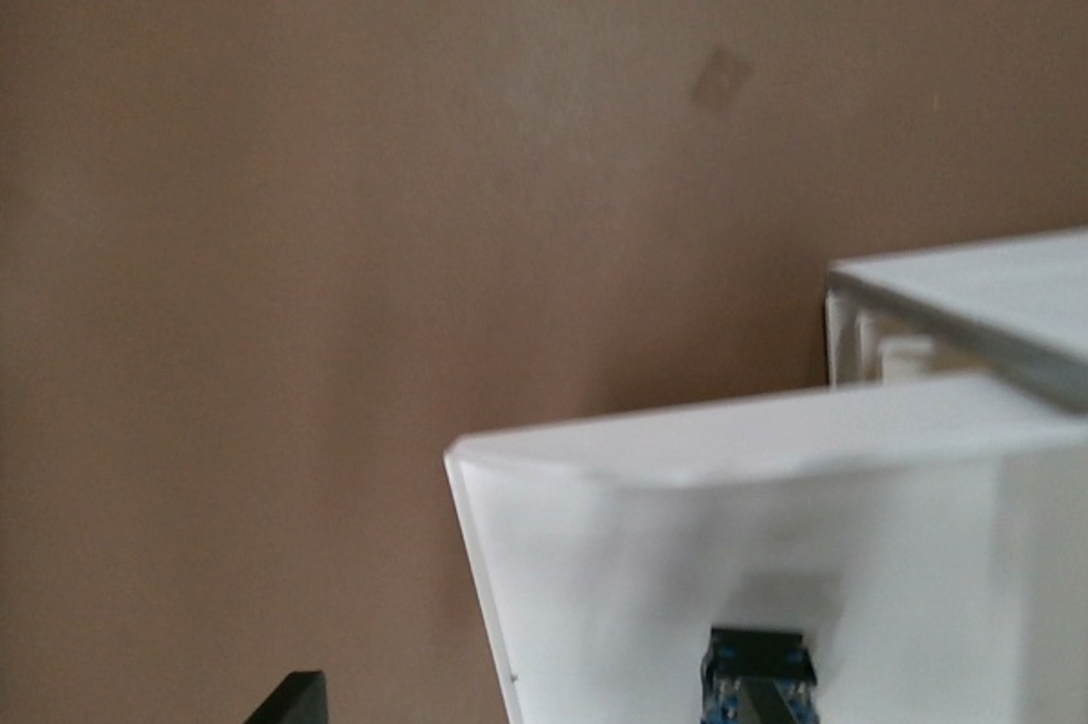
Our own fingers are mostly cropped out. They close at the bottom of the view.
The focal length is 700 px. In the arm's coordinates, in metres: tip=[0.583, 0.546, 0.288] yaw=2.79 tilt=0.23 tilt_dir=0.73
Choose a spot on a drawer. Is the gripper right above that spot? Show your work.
Drawer: pixel (598, 596)
Where the gripper would land: (574, 540)
Gap right in the image ~ 0.008 m
Gap up in the image ~ -0.022 m
Image right, in the arm's axes = (cos(yaw), sin(yaw)) = (cos(2.79), sin(2.79)) = (-0.939, 0.344)
Image up, in the arm's axes = (-sin(yaw), cos(yaw)) = (-0.344, -0.939)
Move = gap right * image right + gap up * image up = 0.008 * (-0.939, 0.344) + (-0.022) * (-0.344, -0.939) = (0.000, 0.023) m
Target = tip + move = (0.583, 0.546) + (0.000, 0.023) = (0.583, 0.569) m
Length of the move = sqrt(0.000**2 + 0.023**2) = 0.023 m
Lined up (within 0.02 m)? 0.023 >= 0.02, so no
